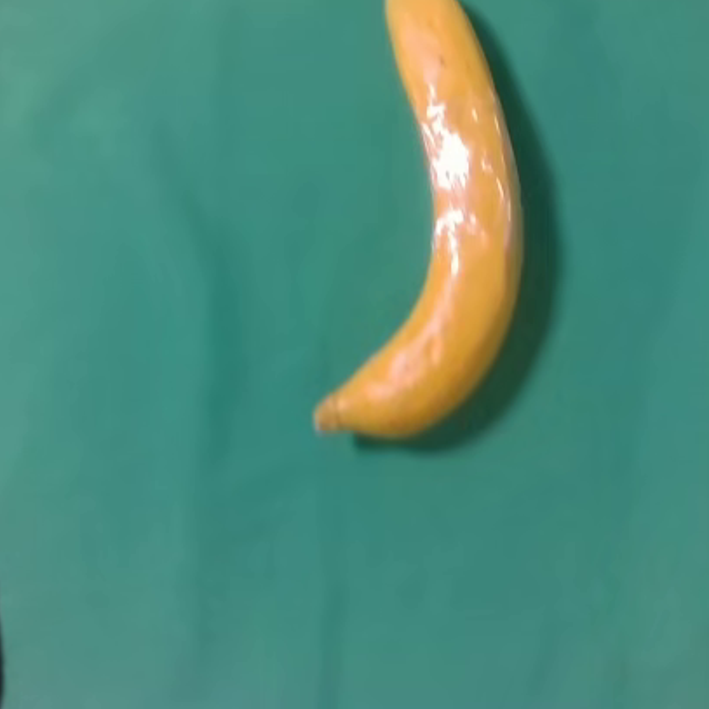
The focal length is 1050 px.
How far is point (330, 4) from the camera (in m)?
0.425
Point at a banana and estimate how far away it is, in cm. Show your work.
Location: (432, 363)
Endpoints: (401, 437), (471, 27)
Span in the image = sqrt((471 - 401)^2 + (437 - 27)^2) = 416 px
Real span: about 15.2 cm
Depth = focal length * real span / span in the image = 1050 * 15.2 / 416 = 38.4 cm
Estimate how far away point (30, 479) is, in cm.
41.2
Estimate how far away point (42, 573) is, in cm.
40.4
